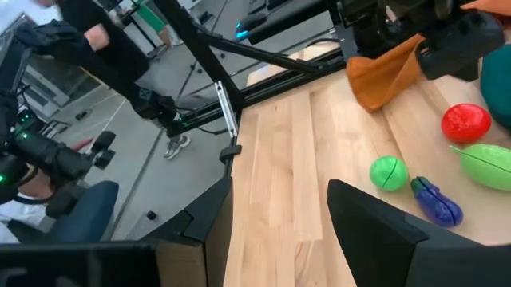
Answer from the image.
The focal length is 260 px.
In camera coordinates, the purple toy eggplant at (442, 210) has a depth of 302 mm.
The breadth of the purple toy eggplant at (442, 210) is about 32 mm.
